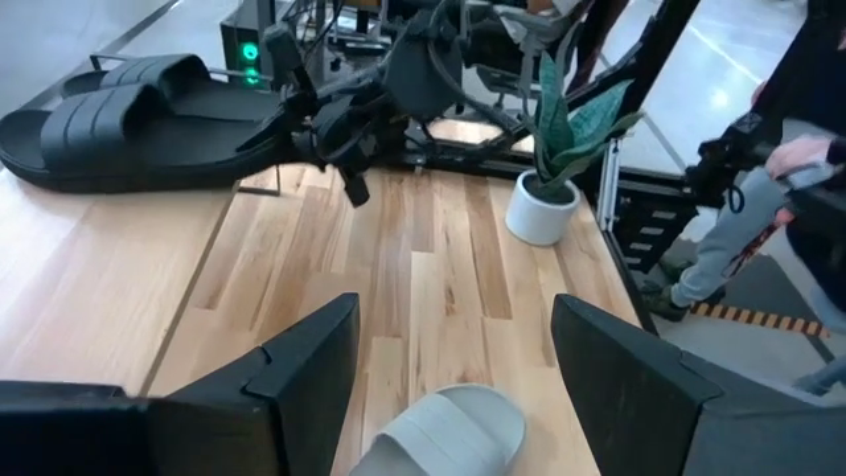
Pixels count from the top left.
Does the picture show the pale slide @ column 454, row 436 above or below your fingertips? Below
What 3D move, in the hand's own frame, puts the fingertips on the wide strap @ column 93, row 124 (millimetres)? 291 millimetres left, 26 millimetres up, 271 millimetres forward
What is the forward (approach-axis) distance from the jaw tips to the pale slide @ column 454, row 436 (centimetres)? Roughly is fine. About 19 centimetres
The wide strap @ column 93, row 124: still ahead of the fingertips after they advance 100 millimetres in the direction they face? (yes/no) Yes
